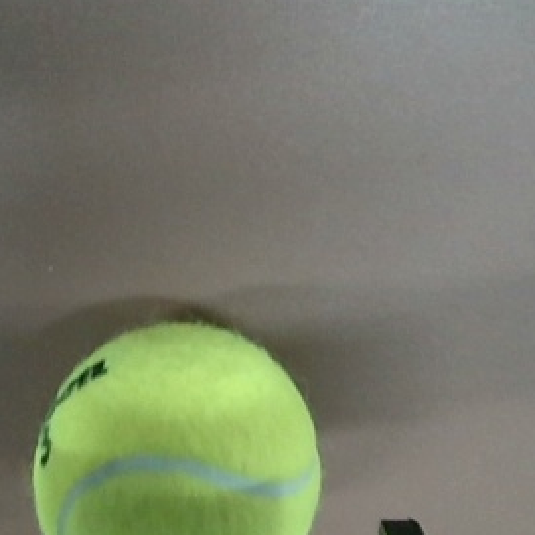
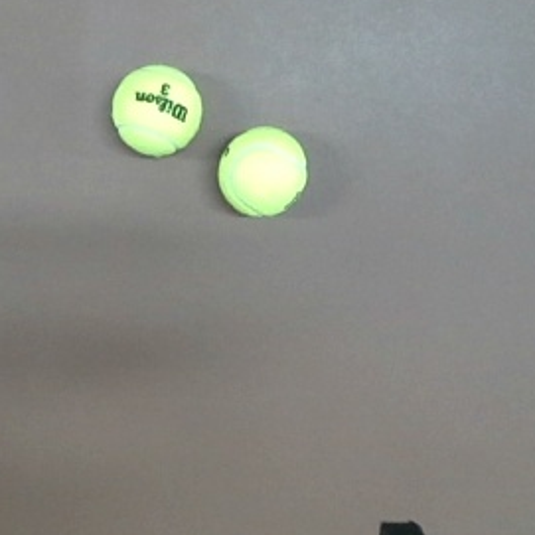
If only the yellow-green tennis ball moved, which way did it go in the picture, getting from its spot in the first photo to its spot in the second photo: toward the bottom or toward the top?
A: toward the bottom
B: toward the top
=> B
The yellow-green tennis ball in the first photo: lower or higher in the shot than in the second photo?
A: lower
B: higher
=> A
